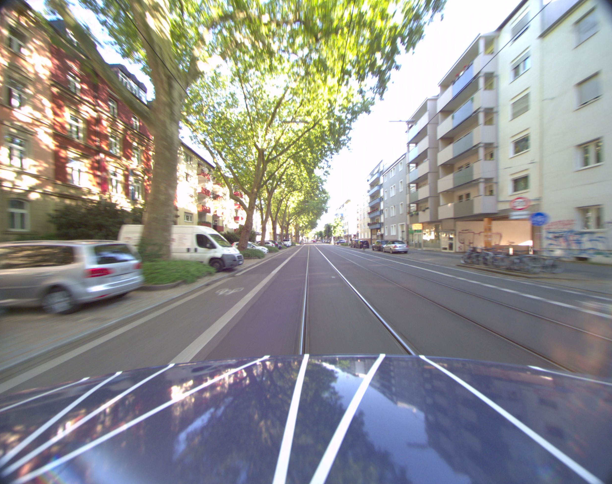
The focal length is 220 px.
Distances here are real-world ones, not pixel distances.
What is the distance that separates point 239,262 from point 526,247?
2332 centimetres

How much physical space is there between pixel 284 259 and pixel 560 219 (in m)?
18.1

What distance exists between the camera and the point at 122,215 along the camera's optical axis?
53.4ft

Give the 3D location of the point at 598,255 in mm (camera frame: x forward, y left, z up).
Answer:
(11497, -15073, -690)

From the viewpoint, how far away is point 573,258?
41.3ft

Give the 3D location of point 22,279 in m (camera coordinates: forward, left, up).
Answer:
(4.81, 6.04, -0.80)

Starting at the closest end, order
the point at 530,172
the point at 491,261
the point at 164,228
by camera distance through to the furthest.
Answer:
1. the point at 164,228
2. the point at 491,261
3. the point at 530,172

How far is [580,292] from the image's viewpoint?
718 centimetres

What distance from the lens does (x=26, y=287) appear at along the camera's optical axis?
4.81m

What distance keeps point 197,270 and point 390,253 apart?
70.4 feet

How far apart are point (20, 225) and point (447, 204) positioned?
1314 inches

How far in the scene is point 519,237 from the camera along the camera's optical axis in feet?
74.8

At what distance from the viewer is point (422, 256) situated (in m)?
20.4

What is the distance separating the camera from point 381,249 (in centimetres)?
2889

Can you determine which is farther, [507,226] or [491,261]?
[507,226]

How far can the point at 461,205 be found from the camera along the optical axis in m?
20.0

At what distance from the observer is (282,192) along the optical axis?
1637 inches

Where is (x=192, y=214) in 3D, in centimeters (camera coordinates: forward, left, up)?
(3292, 1663, 399)

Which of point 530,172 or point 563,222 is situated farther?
point 530,172

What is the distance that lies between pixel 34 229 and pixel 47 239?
1.09m

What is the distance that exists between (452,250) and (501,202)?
900 centimetres

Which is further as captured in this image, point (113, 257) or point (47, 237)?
point (47, 237)

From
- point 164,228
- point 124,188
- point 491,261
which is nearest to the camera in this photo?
point 164,228
